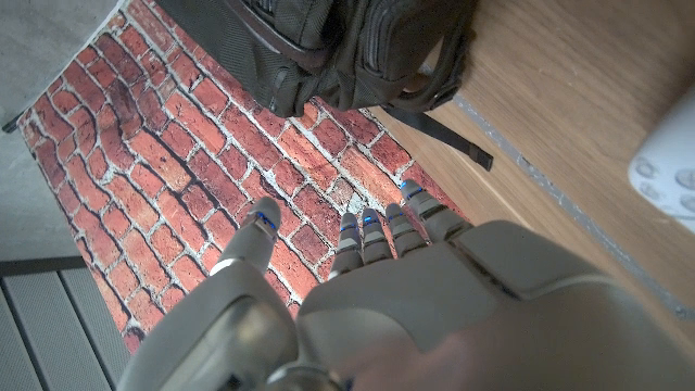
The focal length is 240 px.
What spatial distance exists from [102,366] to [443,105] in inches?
70.47

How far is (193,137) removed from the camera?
2.132ft

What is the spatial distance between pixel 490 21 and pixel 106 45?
1115 mm

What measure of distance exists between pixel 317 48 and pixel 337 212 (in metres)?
0.44

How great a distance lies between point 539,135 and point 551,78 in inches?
2.32

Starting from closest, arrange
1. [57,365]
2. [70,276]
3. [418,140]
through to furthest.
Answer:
[418,140] < [57,365] < [70,276]

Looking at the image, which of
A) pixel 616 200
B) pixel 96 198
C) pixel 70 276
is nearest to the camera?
pixel 616 200

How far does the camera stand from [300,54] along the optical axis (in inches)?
6.86

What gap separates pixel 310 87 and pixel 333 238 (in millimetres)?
398

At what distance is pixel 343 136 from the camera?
60.0 centimetres

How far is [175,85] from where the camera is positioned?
2.161 feet

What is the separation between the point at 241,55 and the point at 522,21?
248 mm

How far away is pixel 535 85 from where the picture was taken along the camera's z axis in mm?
198

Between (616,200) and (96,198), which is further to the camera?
(96,198)

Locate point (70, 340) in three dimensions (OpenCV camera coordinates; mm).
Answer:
(-1294, 608, 1154)

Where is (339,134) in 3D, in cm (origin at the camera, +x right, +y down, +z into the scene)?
(-0.5, -15.5, 60.2)

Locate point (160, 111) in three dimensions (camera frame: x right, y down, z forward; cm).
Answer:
(-48.9, -22.4, 65.2)

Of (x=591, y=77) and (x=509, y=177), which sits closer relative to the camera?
(x=591, y=77)

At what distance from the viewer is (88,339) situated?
121.3 cm

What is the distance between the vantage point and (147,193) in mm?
663

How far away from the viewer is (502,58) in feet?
0.68

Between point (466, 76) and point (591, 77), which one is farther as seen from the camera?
point (466, 76)

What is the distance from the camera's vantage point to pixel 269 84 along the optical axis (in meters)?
0.25
